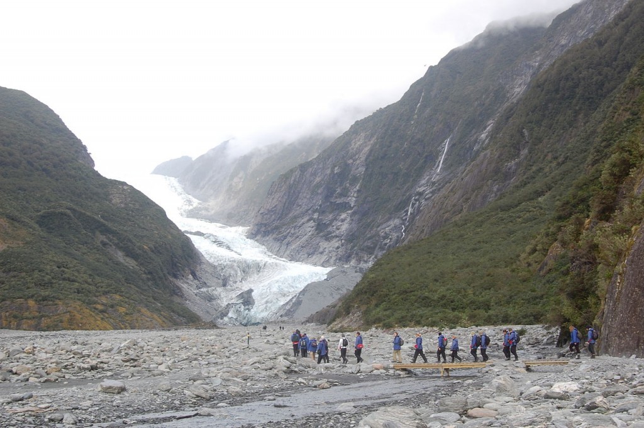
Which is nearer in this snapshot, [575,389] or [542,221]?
[575,389]

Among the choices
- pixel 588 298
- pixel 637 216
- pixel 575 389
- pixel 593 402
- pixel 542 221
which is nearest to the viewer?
pixel 593 402

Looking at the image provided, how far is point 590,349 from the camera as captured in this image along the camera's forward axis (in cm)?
1839

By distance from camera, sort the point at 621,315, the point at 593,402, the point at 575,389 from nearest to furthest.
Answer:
the point at 593,402 < the point at 575,389 < the point at 621,315

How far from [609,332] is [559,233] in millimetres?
22347

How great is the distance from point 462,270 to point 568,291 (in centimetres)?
2366

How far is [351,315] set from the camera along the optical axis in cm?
5200

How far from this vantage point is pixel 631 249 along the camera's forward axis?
51.4ft

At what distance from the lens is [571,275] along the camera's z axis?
23375 millimetres

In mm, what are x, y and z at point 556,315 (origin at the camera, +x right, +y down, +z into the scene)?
(10955, 4708, 24250)

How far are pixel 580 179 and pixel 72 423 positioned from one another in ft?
113

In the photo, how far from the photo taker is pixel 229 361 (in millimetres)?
23422

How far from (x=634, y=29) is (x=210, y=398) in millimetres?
80175

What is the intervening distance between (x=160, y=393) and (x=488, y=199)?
65.3 meters

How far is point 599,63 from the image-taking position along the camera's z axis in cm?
7338

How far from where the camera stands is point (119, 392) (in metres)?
15.1

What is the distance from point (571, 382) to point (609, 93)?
68.3 meters

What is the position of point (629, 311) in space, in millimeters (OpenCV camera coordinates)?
(8697, 2768, 14719)

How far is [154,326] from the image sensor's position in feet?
203

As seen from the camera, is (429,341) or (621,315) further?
(429,341)

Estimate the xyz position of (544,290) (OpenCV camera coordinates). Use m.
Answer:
(15.05, 5.17, 35.19)

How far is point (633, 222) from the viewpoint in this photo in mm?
18234

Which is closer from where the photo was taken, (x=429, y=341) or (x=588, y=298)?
(x=588, y=298)
